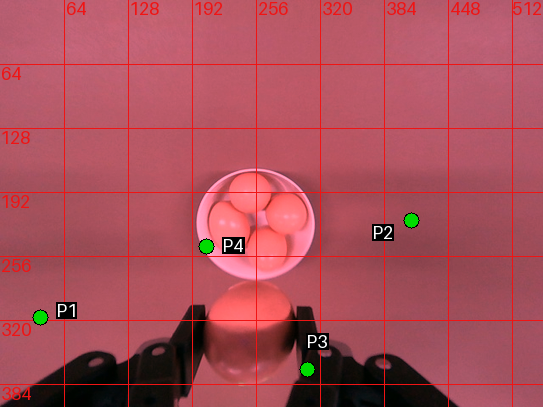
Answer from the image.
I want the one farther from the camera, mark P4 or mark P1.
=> mark P1
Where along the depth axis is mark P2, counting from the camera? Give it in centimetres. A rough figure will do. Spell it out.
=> thirty-eight centimetres
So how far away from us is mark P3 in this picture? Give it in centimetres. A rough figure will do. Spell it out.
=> eleven centimetres
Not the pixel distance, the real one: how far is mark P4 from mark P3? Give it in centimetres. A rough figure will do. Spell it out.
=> twenty-five centimetres
